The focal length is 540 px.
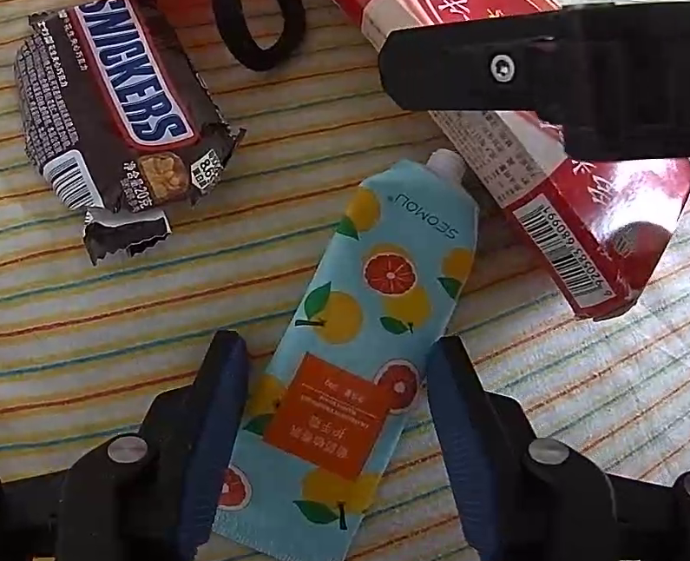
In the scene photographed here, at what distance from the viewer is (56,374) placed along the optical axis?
110mm

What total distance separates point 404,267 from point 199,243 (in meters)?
0.050

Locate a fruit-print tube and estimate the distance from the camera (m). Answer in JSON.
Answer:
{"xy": [356, 351], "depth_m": 0.121}

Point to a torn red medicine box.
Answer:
(460,12)

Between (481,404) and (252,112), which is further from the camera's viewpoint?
(252,112)

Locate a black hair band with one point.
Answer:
(259,9)

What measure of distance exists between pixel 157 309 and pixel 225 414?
0.035m

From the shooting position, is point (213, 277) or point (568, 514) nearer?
point (568, 514)

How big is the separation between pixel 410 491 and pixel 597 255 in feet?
0.232

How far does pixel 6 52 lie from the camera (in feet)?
0.415

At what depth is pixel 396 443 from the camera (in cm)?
12.0

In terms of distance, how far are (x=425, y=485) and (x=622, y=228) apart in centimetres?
7.8

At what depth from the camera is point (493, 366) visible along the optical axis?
0.448ft

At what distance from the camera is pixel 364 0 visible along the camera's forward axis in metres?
0.117

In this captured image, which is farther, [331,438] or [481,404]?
[331,438]

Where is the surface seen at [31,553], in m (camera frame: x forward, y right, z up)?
(0.065, -0.048, -0.044)

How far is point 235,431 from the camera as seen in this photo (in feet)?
0.350

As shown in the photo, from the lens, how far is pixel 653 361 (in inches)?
5.84

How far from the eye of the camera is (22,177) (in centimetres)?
11.9

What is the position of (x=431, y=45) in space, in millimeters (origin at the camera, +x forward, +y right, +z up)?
(96, 17, 45)
